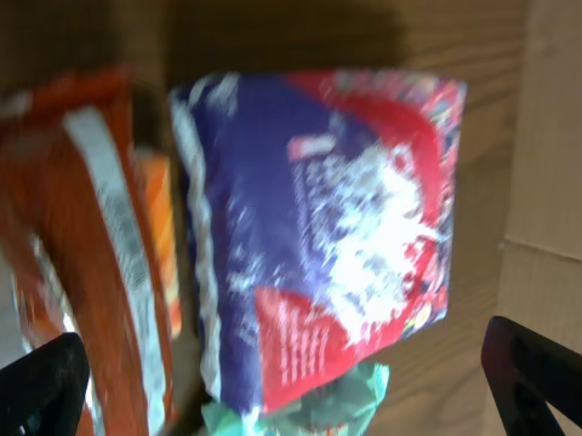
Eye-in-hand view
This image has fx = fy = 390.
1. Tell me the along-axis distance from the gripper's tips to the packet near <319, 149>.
6.0 cm
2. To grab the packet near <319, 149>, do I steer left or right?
right
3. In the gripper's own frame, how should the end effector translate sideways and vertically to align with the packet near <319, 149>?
right: 1.5 cm, up: 3.6 cm
